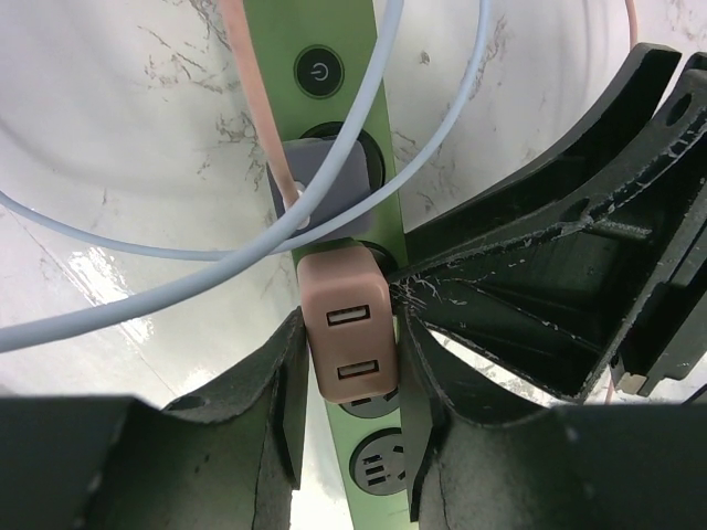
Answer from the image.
* **greater camera distance (the strip @ (x=343, y=44), the pink USB plug @ (x=351, y=331)):** the strip
* **depth reading for the spot at (x=365, y=425):** 19.3 cm
* **d(the pink USB plug @ (x=351, y=331), the strip @ (x=343, y=44)):** 9.9 cm
* **distance camera to the spot at (x=630, y=261):** 12.4 cm
* **Euclidean the spot at (x=392, y=183)–the spot at (x=655, y=275):** 8.8 cm
* **the spot at (x=630, y=261) to the spot at (x=517, y=168) straight line:** 11.1 cm
* **depth at the spot at (x=10, y=199):** 15.4 cm
* **distance camera to the spot at (x=517, y=168):** 22.3 cm
